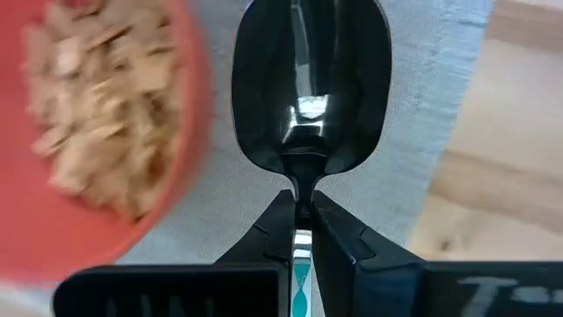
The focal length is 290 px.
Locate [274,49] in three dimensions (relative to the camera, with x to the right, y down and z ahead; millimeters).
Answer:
(-2, -34, 88)

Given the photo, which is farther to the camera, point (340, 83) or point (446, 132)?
point (446, 132)

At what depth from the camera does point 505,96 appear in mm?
141

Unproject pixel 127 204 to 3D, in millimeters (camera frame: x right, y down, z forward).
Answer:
(-79, 23, 147)

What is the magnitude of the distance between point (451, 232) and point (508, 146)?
0.053 meters

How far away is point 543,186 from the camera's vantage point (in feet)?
0.468

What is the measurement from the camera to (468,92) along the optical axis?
14.4cm

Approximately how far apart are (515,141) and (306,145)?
0.397 ft

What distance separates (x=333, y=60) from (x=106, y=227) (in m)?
0.132

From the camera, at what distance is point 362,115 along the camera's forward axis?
3.59 inches

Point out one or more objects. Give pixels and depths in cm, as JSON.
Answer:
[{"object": "metal spoon", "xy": [309, 97], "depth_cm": 9.0}]

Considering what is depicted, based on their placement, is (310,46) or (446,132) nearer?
(310,46)

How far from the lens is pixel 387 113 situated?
152mm

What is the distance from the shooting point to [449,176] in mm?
151

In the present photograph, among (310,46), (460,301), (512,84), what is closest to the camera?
(460,301)

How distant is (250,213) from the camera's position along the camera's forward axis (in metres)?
0.170

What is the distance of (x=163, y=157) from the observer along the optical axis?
13.5 cm

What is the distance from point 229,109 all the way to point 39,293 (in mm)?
211
